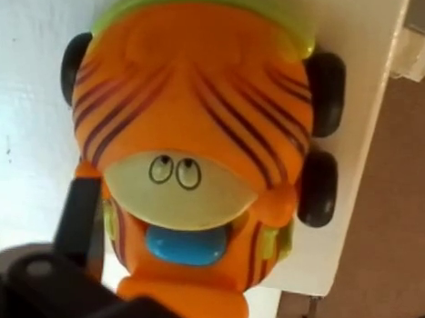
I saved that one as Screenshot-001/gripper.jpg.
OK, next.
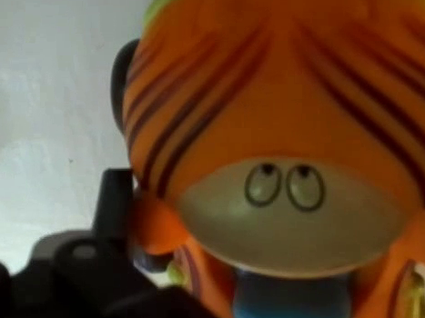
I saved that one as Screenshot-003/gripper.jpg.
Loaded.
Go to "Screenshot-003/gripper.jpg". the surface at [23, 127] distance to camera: 21 cm
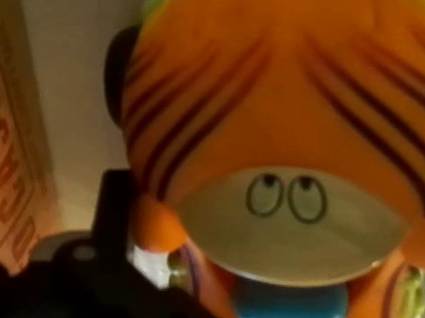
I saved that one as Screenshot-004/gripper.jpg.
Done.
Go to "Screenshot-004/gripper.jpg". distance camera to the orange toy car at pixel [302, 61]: 13 cm
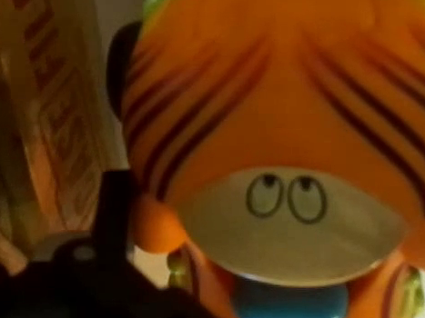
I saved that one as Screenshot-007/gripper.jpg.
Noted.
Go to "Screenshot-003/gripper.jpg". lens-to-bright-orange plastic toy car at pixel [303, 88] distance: 13 cm
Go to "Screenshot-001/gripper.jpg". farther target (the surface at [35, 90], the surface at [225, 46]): the surface at [35, 90]
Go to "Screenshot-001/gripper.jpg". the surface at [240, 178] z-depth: 20 cm
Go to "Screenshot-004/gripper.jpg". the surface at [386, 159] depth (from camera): 13 cm
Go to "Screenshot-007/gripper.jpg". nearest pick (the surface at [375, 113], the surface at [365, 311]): the surface at [375, 113]
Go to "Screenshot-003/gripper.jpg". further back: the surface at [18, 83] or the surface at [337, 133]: the surface at [18, 83]
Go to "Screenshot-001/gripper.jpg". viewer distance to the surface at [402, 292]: 185 cm
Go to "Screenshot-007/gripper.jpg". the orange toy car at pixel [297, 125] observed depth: 13 cm
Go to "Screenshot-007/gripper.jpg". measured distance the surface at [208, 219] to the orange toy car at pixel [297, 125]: 3 cm
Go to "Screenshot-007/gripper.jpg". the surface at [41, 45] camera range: 17 cm
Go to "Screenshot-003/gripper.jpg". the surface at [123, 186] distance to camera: 15 cm
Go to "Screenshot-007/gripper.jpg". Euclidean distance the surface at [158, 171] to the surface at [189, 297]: 5 cm
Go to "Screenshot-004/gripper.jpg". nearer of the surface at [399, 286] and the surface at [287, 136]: the surface at [287, 136]
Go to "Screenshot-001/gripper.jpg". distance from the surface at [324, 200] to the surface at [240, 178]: 5 cm
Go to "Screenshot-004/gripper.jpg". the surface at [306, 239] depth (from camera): 14 cm
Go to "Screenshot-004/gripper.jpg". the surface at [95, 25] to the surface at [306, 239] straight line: 9 cm
